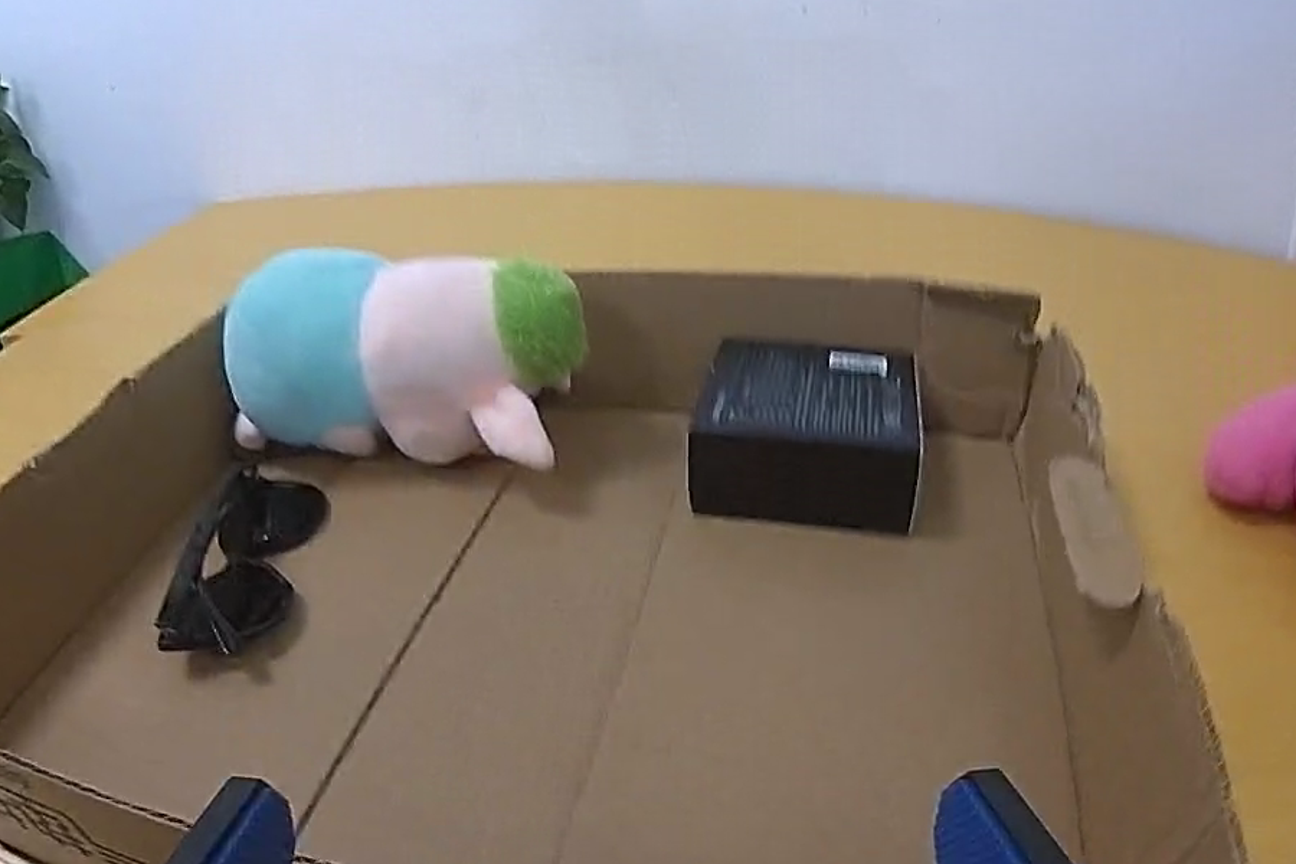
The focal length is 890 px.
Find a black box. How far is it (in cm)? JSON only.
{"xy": [795, 435], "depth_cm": 35.7}
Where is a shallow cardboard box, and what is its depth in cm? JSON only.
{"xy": [611, 766], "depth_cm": 28.9}
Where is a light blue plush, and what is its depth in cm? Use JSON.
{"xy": [291, 324], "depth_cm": 39.4}
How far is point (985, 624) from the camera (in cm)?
32.6
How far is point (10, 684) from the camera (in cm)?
32.0
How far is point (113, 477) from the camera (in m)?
0.377
